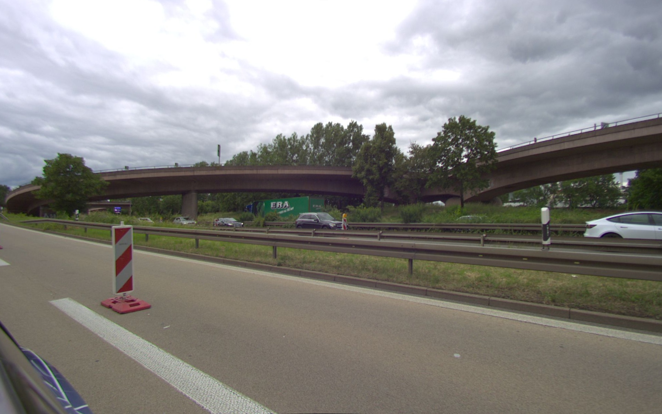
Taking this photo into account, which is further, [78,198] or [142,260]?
[78,198]

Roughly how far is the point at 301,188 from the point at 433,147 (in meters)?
23.1

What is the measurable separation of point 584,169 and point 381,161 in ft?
75.2

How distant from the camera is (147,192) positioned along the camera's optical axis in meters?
54.4

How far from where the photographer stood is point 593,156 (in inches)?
1311

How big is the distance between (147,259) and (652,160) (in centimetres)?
3798

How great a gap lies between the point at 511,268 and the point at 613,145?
34644mm

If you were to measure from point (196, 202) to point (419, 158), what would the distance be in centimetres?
3418

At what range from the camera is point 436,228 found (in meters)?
21.5

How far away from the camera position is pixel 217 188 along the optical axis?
53.8m

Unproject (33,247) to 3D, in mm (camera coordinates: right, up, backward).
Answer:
(-12694, -1769, -14928)

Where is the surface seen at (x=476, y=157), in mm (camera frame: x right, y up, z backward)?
(18465, 5731, -42138)

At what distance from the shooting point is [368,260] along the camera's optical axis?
8.75 m

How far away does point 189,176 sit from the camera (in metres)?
49.8

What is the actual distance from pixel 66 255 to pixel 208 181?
41.8 meters

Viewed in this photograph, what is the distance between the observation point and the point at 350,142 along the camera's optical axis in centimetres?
7222

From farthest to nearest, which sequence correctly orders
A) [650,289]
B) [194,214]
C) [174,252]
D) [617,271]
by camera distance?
[194,214]
[174,252]
[650,289]
[617,271]

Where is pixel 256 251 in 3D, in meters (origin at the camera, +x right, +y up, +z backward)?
(-2.08, -1.34, -10.37)

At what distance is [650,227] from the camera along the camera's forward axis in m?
11.6

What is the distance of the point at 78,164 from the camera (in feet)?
124

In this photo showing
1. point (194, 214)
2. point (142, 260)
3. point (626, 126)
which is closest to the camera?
point (142, 260)

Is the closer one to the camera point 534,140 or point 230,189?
point 534,140

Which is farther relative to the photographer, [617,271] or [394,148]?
[394,148]
